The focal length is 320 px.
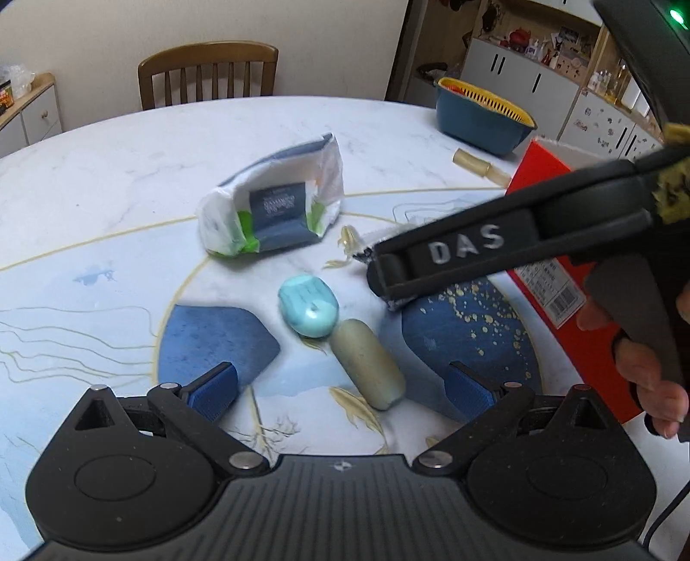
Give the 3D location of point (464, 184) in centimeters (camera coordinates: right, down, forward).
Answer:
(14.6, -12.2, 35.0)

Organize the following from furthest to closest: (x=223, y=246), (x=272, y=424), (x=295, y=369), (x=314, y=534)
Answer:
(x=223, y=246) → (x=295, y=369) → (x=272, y=424) → (x=314, y=534)

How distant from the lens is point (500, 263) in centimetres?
8.1

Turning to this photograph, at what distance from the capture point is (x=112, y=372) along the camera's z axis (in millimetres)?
145

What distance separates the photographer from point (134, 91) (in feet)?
2.525

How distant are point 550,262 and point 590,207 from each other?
7.28 inches

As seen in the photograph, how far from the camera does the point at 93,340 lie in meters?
0.153

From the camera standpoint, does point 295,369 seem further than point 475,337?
No

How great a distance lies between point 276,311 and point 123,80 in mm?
1113

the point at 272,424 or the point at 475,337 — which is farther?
the point at 475,337

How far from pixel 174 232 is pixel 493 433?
0.787ft

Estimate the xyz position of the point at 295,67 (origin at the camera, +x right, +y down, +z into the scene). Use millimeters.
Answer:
(-170, -811, 983)

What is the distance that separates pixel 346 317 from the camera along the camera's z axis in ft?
0.653

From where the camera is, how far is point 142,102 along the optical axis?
2.421ft

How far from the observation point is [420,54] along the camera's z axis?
241.1 cm

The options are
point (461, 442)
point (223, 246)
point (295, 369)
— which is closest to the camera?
point (461, 442)

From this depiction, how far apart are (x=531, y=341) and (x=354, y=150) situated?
0.279 metres

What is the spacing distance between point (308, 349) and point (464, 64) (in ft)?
8.986

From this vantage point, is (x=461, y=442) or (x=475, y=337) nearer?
(x=461, y=442)

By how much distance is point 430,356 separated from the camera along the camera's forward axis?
7.49 inches

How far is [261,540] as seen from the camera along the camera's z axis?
0.120 ft

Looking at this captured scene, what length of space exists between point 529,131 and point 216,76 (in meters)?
0.960

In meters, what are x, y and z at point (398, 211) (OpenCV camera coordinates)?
(0.052, -0.069, 0.285)
